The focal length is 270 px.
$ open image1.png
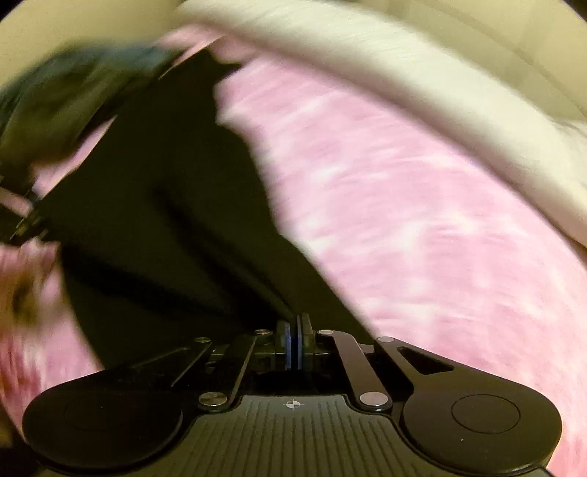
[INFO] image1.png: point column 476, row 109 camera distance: 40 cm
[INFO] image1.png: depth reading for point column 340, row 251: 29 cm
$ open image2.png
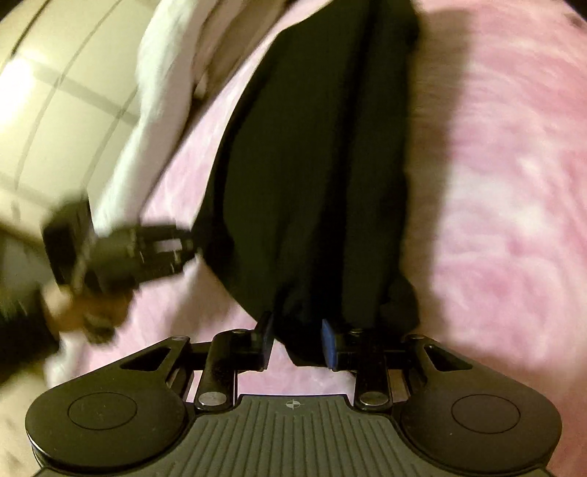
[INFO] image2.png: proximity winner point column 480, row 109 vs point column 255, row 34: Point column 480, row 109
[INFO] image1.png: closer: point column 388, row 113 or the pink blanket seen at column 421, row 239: The pink blanket seen at column 421, row 239
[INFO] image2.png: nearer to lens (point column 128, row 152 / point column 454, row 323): Point column 454, row 323
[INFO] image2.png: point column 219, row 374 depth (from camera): 7 cm
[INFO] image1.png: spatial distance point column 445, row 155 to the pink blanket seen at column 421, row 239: 22 cm
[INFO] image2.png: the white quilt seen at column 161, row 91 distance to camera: 54 cm
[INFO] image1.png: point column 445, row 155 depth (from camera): 41 cm
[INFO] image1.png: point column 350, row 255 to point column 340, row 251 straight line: 1 cm
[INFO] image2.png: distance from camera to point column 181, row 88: 56 cm
